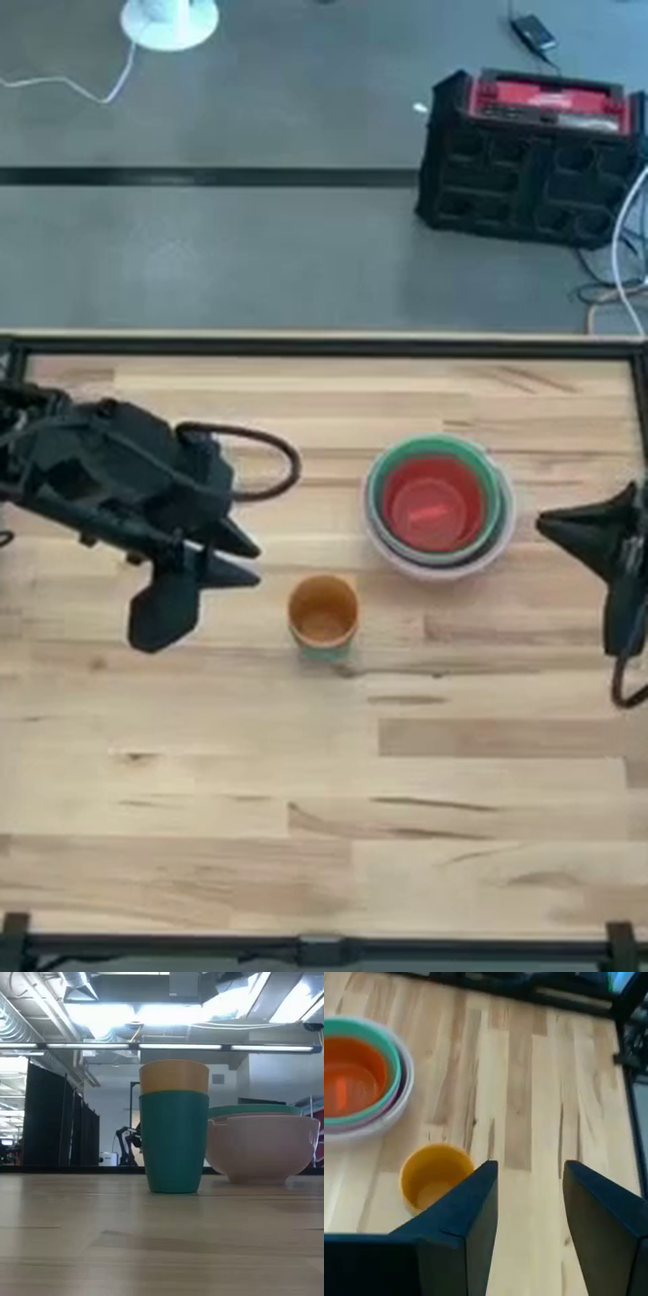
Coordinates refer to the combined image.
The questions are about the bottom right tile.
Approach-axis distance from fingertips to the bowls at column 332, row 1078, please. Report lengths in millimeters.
~320 mm
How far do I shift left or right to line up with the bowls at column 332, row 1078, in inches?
9.3 in left
